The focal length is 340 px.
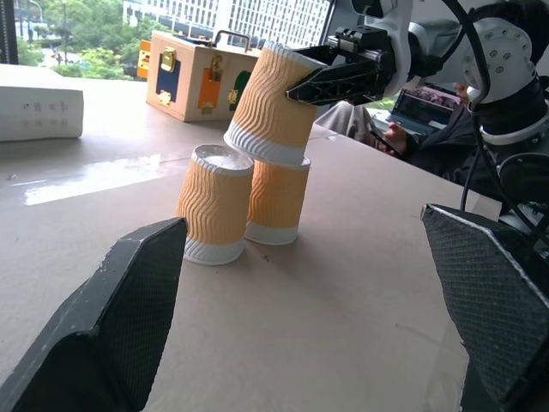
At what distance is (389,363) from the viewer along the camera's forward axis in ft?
0.795

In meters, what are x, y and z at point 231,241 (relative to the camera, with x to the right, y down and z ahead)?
(-0.039, 0.029, 0.292)

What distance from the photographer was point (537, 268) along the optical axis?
2.47 inches

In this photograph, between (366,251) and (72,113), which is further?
(72,113)

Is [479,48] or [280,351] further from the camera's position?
[479,48]

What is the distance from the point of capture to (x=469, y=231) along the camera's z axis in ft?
0.257

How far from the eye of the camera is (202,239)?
282 mm

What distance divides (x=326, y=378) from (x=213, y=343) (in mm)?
77

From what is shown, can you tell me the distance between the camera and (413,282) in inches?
13.63

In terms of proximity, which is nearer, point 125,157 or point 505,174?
point 505,174

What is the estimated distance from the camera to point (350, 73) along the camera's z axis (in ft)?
0.932

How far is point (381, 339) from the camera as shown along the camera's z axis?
262 mm

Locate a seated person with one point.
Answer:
(437, 148)

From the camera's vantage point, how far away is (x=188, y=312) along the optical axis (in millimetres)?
236

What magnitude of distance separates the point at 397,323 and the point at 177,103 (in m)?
0.513

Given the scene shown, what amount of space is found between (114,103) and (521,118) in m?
0.611

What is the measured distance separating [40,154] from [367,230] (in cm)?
39.6

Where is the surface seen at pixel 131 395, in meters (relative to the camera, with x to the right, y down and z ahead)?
(-0.028, 0.037, 0.065)
